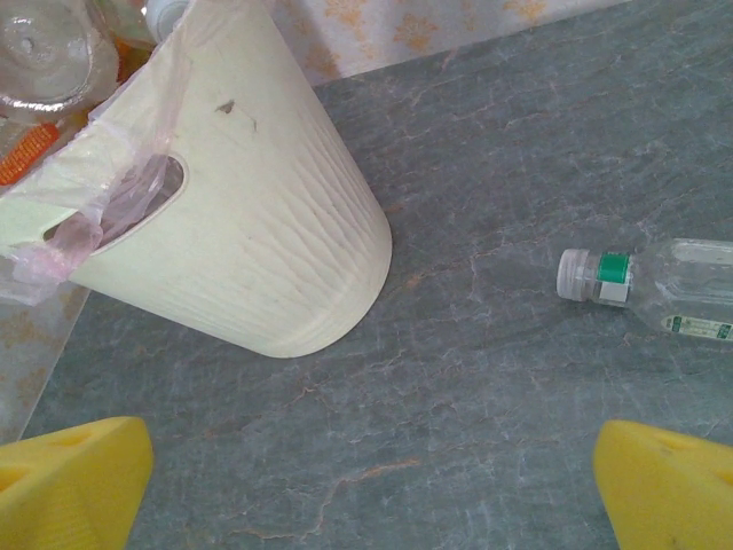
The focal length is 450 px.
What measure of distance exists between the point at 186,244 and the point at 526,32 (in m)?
0.487

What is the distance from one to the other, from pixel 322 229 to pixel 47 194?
0.183 meters

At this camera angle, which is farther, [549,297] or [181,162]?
[549,297]

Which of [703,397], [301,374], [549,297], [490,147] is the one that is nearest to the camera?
[703,397]

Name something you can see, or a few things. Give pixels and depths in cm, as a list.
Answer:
- counter (482, 401): 36.7 cm

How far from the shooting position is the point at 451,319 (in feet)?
1.354

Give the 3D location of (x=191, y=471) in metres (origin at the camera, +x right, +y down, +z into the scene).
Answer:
(-0.185, 0.206, 0.458)

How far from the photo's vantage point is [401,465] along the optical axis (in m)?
0.371

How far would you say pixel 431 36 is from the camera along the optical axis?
22.86 inches

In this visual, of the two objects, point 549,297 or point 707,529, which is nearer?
point 707,529

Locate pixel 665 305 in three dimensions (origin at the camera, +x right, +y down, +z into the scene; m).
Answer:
(0.197, 0.023, 0.297)

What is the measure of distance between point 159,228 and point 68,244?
0.049 meters

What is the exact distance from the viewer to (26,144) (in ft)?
0.903

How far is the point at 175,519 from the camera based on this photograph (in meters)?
0.440

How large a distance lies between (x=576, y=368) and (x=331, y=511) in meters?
0.235

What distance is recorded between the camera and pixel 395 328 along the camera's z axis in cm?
43.3

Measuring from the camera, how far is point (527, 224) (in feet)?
1.392

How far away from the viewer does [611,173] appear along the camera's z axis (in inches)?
16.20
